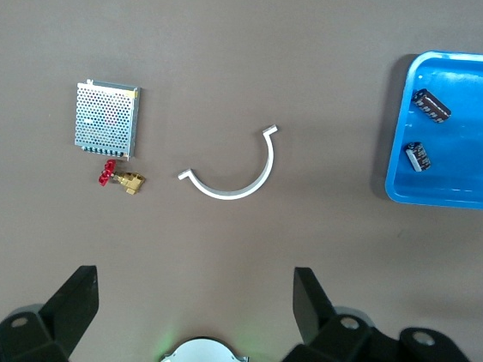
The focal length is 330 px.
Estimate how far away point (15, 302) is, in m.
0.710
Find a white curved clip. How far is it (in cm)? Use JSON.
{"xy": [229, 195], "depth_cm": 61.8}
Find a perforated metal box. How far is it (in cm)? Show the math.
Position in the image: (107, 106)
Edges: (102, 154), (109, 84)
Size in pixels = sqrt((109 - 102)^2 + (154 - 84)^2) = 70 px
True size ≈ 12.8 cm
Distance from the camera = focal length * true size / size in pixels = 330 * 12.8 / 70 = 60.3 cm
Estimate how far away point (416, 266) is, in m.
0.658
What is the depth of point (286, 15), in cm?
56.0
